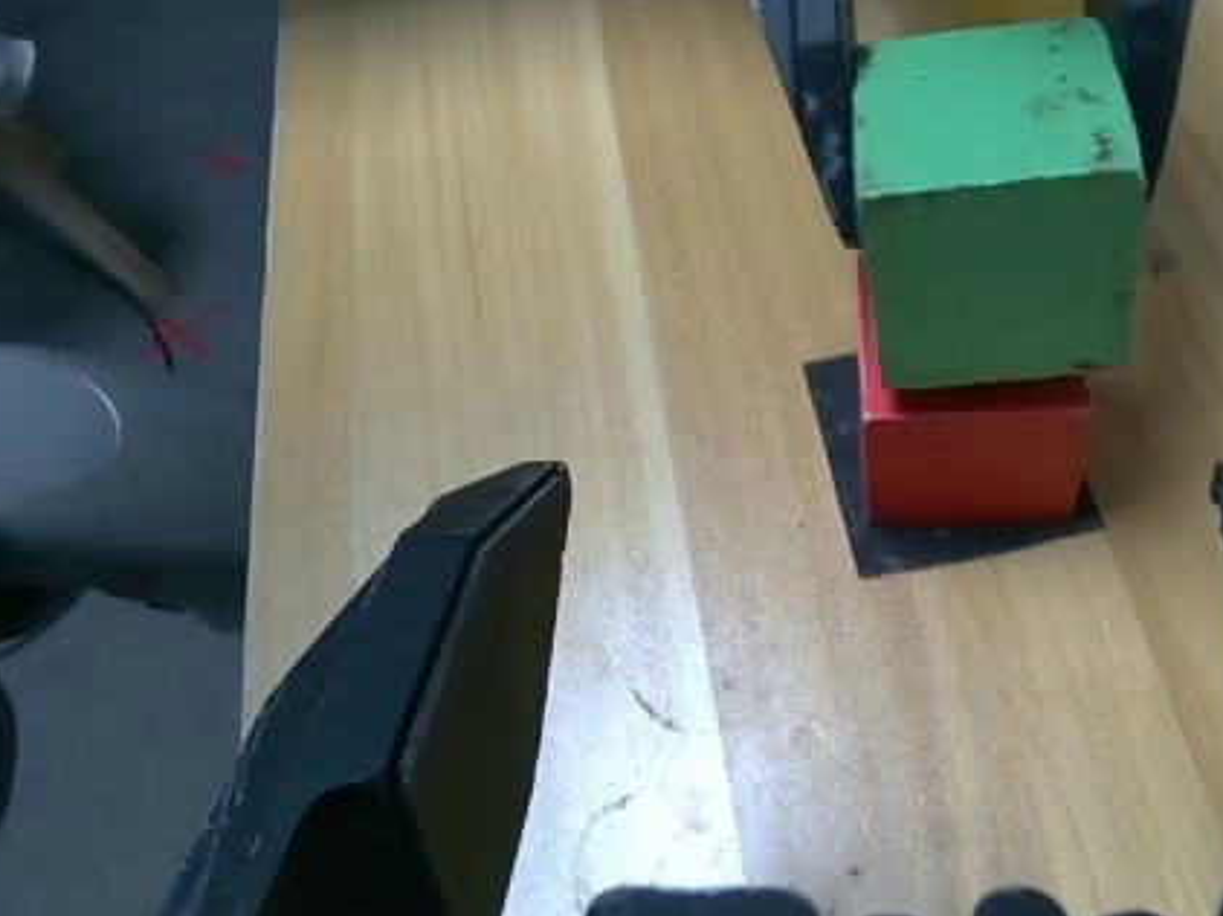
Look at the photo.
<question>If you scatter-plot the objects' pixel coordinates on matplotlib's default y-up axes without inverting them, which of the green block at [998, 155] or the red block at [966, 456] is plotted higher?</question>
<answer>the red block</answer>
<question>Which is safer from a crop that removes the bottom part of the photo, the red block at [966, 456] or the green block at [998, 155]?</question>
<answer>the green block</answer>
